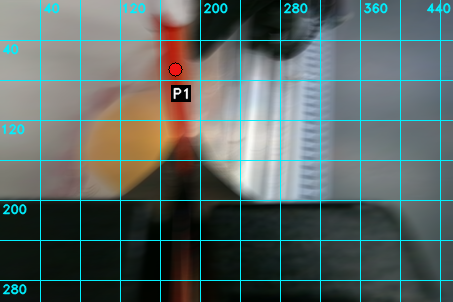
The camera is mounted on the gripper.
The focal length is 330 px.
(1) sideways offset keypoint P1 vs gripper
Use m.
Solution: 0.003 metres to the left
